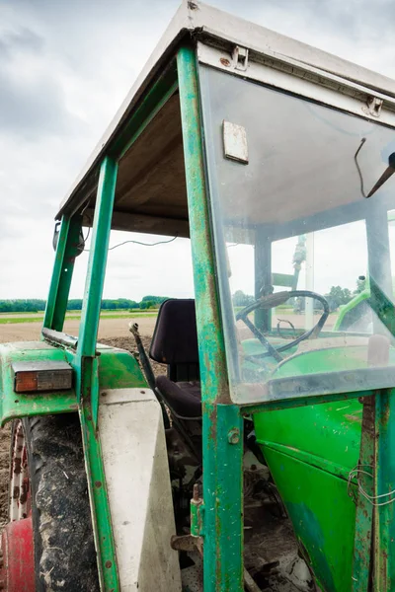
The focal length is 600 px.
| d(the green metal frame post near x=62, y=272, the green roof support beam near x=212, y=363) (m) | 2.01 |
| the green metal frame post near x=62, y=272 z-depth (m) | 3.51 |
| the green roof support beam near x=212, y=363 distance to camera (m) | 1.70 |
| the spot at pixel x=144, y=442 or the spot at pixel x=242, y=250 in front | spot at pixel x=242, y=250 |
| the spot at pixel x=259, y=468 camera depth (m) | 2.79 |
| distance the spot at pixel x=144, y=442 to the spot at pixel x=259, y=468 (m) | 0.79 |
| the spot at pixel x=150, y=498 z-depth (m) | 2.10 |
